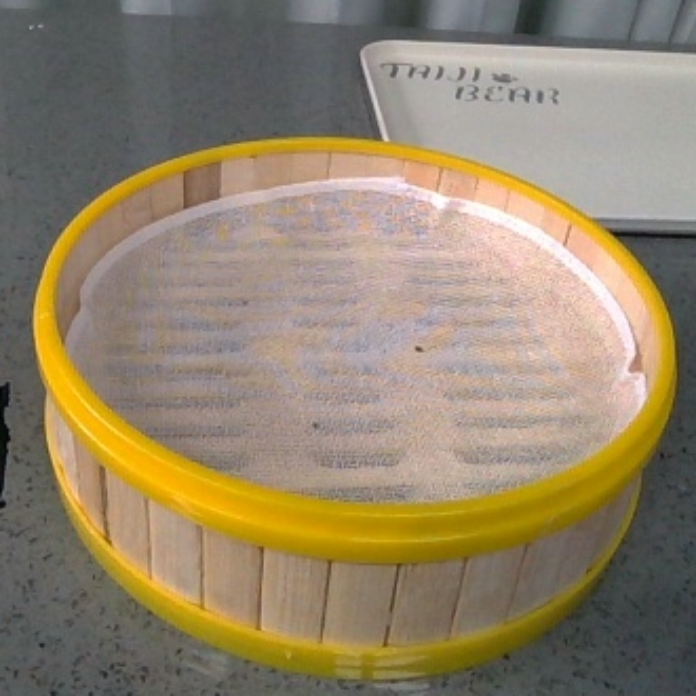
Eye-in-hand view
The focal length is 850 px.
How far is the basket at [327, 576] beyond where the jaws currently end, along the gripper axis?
approx. 6.6 centimetres
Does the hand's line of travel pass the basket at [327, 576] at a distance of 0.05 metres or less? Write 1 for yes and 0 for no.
0
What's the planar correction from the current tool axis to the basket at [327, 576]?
0.5 centimetres right and 11.1 centimetres down
